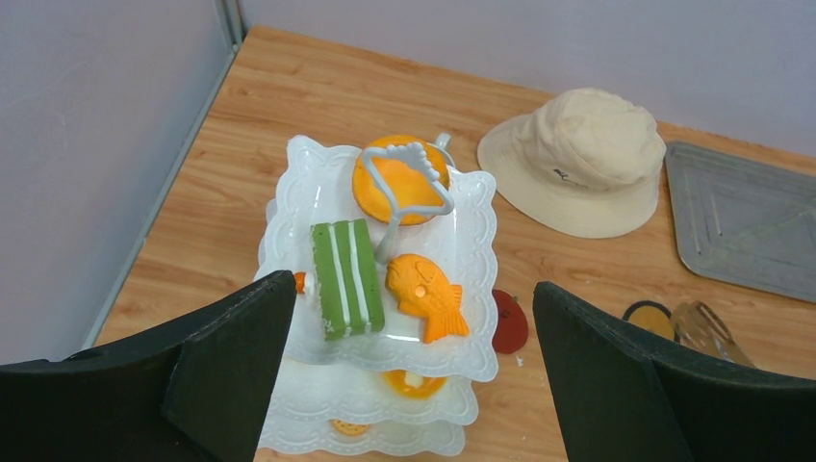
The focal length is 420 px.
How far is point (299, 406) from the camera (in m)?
0.325
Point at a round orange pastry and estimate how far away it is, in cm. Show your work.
Location: (418, 387)
Edge pixels: (386, 380), (439, 389)
Span in the image = √((439 - 386)² + (389 - 380)²) = 54 px
Real span ≈ 4.4 cm
Distance from the camera = focal length × real span / span in the image = 420 × 4.4 / 54 = 34.2 cm
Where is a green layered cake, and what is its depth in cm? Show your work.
Location: (341, 241)
Edge pixels: (338, 222), (356, 334)
Span in the image = √((356 - 338)² + (334 - 222)²) = 113 px
Real span ≈ 6.5 cm
Distance from the camera = focal length × real span / span in the image = 420 × 6.5 / 113 = 24.2 cm
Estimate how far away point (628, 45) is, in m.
0.636
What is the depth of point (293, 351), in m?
0.227
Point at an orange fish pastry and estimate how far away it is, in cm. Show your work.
Location: (429, 297)
Edge pixels: (397, 257), (459, 335)
Span in the image = √((459 - 397)² + (335 - 257)²) = 100 px
Real span ≈ 5.9 cm
Distance from the camera = focal length × real span / span in the image = 420 × 5.9 / 100 = 24.8 cm
